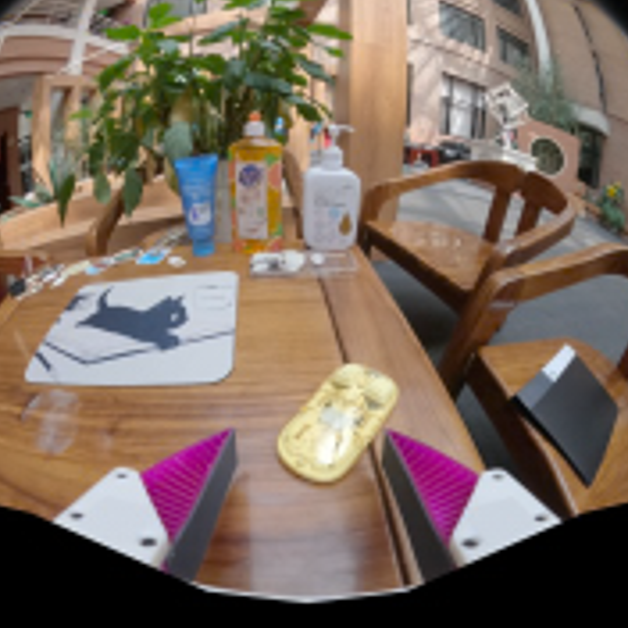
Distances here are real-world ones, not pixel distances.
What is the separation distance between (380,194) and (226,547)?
1176mm

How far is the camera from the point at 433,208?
9.689 ft

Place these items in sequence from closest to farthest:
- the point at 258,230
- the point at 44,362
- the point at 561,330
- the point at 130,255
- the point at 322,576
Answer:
the point at 322,576
the point at 44,362
the point at 258,230
the point at 130,255
the point at 561,330

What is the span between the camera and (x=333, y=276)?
16.71 inches

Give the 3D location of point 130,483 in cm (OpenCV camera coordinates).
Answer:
(-6.7, 6.1, 8.6)

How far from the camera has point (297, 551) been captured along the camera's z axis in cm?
14.6

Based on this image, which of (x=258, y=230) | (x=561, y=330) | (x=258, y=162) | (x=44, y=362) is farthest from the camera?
(x=561, y=330)

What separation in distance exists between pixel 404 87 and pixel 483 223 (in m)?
1.97

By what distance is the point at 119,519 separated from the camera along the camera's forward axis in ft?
0.21

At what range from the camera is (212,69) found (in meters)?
0.74

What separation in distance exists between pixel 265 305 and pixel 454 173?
3.966ft

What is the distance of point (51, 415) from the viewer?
19.9cm

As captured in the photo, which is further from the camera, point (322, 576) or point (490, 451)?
point (490, 451)

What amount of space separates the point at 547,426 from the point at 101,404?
59.7 cm

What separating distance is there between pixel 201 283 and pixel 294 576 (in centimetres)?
35.7

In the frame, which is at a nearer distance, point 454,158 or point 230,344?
point 230,344

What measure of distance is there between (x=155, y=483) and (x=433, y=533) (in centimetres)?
9.9

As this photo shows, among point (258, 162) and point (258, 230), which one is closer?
point (258, 162)

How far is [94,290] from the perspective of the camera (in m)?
0.38

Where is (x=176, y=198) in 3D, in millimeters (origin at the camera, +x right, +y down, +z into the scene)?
(-774, -663, 1565)

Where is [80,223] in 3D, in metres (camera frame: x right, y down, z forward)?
(-1.460, -0.583, 1.481)

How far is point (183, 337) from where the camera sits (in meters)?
0.30

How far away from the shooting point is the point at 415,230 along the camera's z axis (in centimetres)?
112.1
